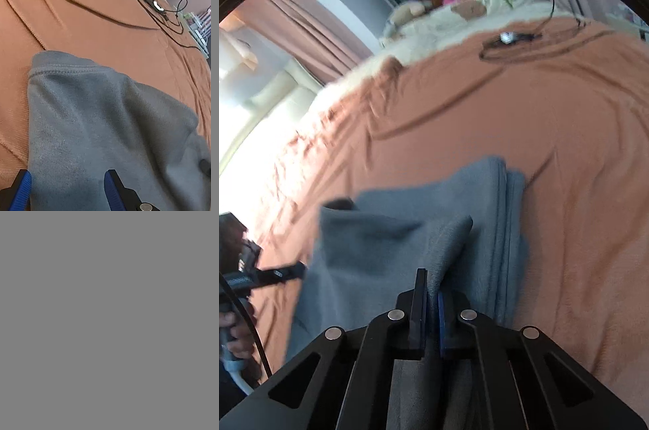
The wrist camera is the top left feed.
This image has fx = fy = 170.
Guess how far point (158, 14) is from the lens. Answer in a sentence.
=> It's roughly 47.5 cm from the lens.
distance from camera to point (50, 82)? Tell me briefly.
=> Close to 13.7 cm.
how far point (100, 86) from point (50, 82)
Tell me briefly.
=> 4.4 cm or so.
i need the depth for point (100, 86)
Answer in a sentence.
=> Point (100, 86) sits about 15.4 cm away.
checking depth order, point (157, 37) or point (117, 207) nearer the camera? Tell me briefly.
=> Point (117, 207).
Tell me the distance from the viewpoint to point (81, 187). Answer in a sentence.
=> It's about 11.5 cm away.
